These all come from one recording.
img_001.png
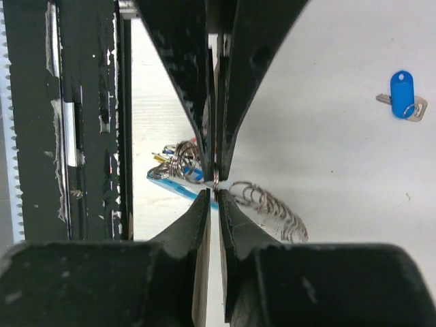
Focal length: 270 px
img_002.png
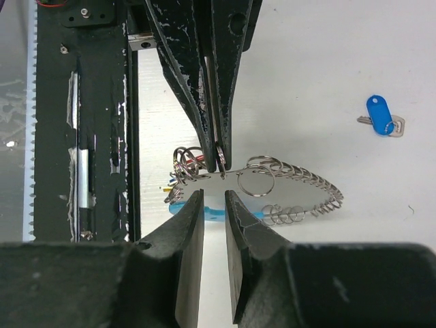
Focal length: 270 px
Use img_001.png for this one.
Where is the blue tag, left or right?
right
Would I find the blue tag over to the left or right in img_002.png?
right
